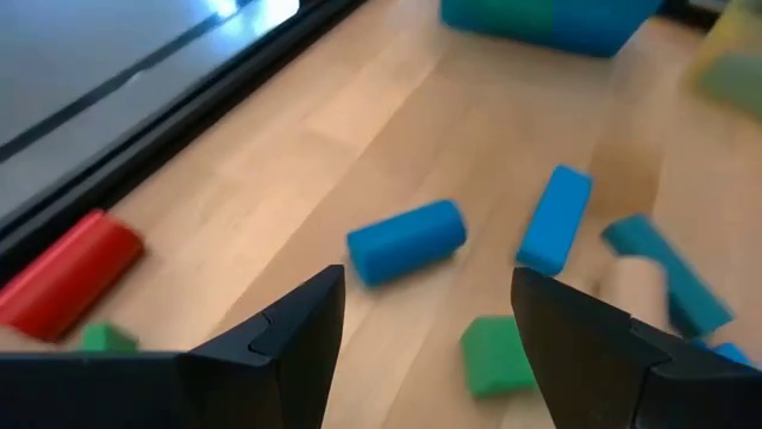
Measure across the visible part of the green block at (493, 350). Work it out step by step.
Actual size ≈ 3.3 cm
Opposite edges: (487, 318), (502, 394)
Apparent size = √((502 − 487)² + (394 − 318)²) = 77 px
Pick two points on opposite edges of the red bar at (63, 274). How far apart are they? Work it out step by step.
Actual size ≈ 3.2 cm
Opposite edges: (42, 253), (94, 304)
Apparent size = √((94 − 42)² + (304 − 253)²) = 73 px
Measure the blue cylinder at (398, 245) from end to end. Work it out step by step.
Actual size ≈ 6.3 cm
Opposite edges: (351, 263), (463, 222)
Apparent size = √((463 − 351)² + (263 − 222)²) = 119 px
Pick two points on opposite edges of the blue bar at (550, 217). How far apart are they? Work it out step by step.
Actual size ≈ 2.6 cm
Opposite edges: (534, 211), (577, 228)
Apparent size = √((577 − 534)² + (228 − 211)²) = 46 px
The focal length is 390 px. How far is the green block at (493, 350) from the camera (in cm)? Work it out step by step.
Depth = focal length × actual size / apparent size = 390 × 3.3 / 77 = 16.7 cm
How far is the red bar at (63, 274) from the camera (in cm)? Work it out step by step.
Depth = focal length × actual size / apparent size = 390 × 3.2 / 73 = 17.1 cm
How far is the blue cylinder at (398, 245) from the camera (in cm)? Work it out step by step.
Depth = focal length × actual size / apparent size = 390 × 6.3 / 119 = 20.6 cm
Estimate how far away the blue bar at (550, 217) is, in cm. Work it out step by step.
Depth = focal length × actual size / apparent size = 390 × 2.6 / 46 = 22.0 cm
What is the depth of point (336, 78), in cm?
30.3
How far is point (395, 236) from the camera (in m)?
0.20
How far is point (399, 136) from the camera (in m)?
0.27
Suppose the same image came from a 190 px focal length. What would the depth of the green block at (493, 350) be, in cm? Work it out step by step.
Depth = focal length × actual size / apparent size = 190 × 3.3 / 77 = 8.1 cm
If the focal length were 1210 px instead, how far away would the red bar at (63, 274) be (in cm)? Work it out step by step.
Depth = focal length × actual size / apparent size = 1210 × 3.2 / 73 = 53.0 cm
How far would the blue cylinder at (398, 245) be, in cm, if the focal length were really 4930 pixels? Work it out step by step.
Depth = focal length × actual size / apparent size = 4930 × 6.3 / 119 = 261.0 cm
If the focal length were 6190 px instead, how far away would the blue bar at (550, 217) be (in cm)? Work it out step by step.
Depth = focal length × actual size / apparent size = 6190 × 2.6 / 46 = 349.9 cm
